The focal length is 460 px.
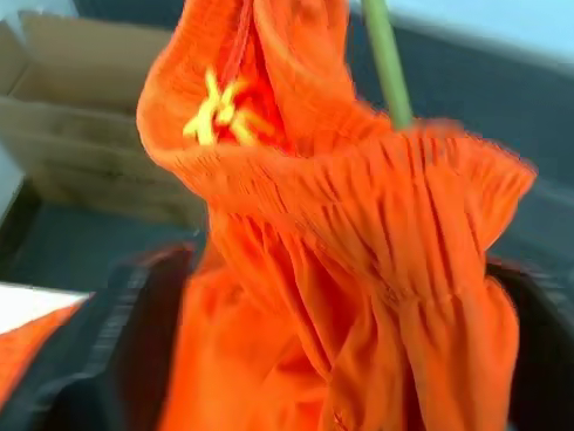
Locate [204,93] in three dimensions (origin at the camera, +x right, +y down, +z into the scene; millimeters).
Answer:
(-23, -34, 131)

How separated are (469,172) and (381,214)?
0.014 metres

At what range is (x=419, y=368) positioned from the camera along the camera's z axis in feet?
0.214

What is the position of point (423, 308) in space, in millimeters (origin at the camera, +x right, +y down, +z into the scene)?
(20, 13, 66)

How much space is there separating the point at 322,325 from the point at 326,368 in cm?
1.2

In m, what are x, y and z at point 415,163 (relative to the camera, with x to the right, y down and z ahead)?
(0.017, -0.007, 0.062)

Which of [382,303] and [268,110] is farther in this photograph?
[268,110]

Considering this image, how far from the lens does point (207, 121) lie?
124 mm

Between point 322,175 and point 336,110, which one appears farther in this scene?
point 336,110

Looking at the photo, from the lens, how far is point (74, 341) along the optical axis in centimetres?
6.5

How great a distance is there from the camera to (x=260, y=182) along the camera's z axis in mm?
80

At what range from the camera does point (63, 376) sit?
0.060 metres

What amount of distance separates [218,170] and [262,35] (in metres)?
0.044

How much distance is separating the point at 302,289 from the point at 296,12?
72 millimetres

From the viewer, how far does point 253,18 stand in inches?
4.97

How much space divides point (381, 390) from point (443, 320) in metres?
0.016

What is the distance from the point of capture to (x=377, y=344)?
0.072 meters

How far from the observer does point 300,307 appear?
0.363 ft

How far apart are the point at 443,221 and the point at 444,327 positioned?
15 millimetres

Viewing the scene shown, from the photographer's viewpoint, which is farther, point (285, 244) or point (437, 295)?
point (285, 244)

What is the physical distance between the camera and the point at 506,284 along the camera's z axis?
7.3 cm
